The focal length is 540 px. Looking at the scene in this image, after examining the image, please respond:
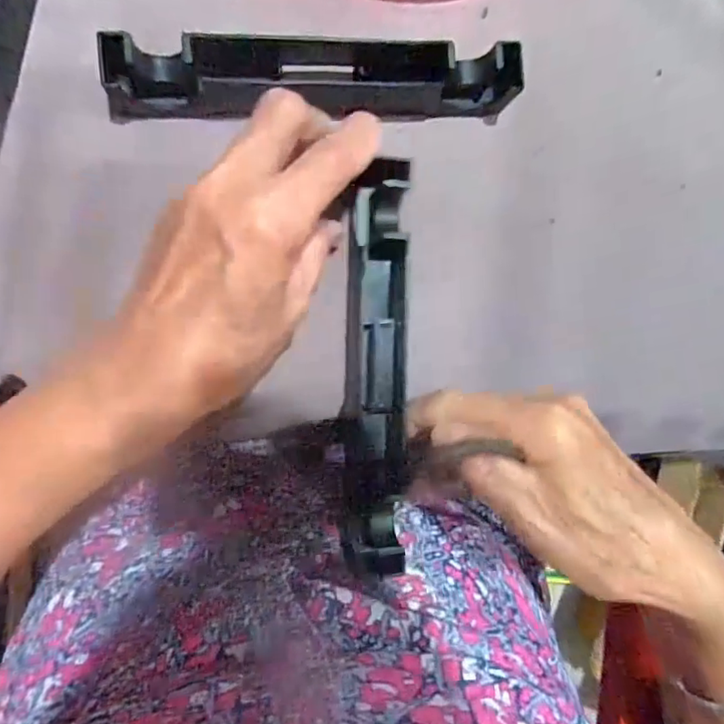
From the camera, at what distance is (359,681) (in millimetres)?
215

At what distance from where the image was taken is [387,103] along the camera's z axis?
277 millimetres

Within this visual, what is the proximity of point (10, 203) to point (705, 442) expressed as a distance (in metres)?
0.395

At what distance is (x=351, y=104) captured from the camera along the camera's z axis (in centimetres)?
27.6

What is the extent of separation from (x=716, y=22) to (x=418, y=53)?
194 mm

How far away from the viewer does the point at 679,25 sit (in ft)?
1.036

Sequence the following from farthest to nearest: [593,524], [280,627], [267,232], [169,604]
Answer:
[169,604] → [280,627] → [593,524] → [267,232]

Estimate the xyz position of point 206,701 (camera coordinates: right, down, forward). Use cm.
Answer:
(-5.6, 12.2, 19.8)

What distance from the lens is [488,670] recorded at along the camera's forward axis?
23.7 centimetres

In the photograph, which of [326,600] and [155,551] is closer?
[326,600]

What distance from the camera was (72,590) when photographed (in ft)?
0.973

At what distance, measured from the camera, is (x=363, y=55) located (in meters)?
0.268

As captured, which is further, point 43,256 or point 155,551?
point 155,551

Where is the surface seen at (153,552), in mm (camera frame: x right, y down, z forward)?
(-112, 102, 294)

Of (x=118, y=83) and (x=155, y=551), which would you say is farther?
(x=155, y=551)

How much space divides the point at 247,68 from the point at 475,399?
0.190 metres

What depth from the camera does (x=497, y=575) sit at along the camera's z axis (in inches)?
12.76

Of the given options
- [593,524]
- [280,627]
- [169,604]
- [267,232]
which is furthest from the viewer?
[169,604]

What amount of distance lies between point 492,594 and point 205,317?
222 mm

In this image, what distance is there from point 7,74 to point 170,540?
0.798ft

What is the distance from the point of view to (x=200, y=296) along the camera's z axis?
18.8cm

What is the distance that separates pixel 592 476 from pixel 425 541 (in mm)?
117

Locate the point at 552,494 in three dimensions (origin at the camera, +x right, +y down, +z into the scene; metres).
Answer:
(0.075, 0.052, 0.213)
